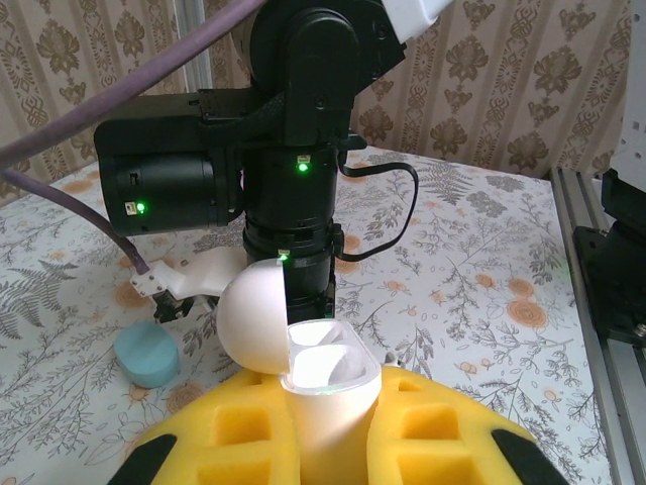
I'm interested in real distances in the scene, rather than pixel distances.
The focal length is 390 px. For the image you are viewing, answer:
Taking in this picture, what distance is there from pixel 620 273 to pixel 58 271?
60.6cm

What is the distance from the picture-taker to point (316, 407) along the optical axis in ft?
0.232

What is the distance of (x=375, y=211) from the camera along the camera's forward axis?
54.9 cm

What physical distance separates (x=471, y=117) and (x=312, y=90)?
0.614 metres

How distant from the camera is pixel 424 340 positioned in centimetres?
36.9

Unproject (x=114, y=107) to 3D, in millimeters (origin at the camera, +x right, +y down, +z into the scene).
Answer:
(-78, -50, 144)

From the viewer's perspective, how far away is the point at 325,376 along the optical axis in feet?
0.267

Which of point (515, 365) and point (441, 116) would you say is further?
point (441, 116)

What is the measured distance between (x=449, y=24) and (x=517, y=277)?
1.444ft

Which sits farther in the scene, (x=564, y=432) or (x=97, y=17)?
(x=97, y=17)

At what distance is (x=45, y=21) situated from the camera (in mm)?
547

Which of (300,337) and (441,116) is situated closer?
(300,337)

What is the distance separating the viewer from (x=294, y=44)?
0.160 metres

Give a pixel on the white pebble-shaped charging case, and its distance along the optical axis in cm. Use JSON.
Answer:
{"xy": [329, 389], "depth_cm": 7.2}

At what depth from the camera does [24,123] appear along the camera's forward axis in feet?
1.810

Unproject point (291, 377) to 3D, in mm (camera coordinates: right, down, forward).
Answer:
(-7, 27, 78)

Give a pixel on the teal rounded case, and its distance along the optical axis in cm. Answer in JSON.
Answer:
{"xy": [146, 356], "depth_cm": 31.1}

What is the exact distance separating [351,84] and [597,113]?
0.639 m

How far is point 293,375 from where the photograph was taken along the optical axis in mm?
78
